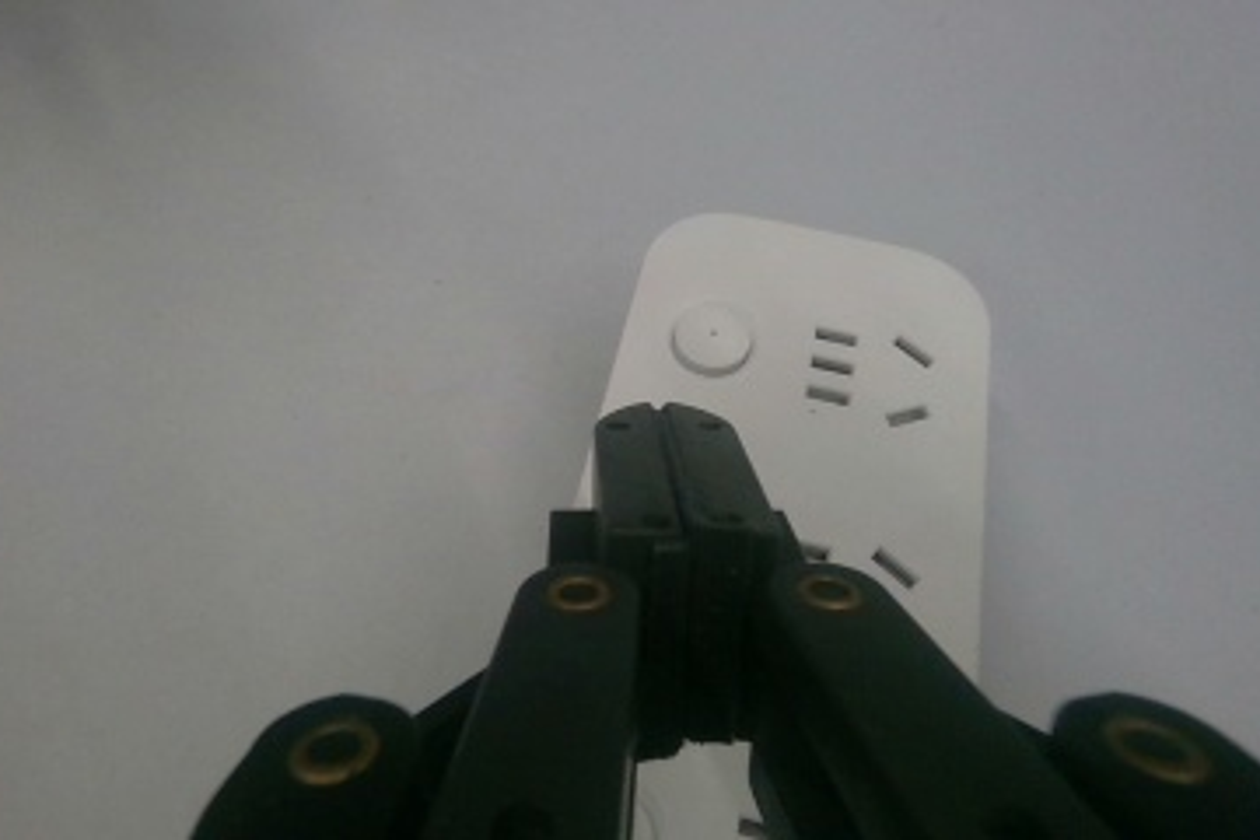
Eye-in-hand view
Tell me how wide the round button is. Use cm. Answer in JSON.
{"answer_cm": 1.4}
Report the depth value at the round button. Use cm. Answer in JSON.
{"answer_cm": 13.9}
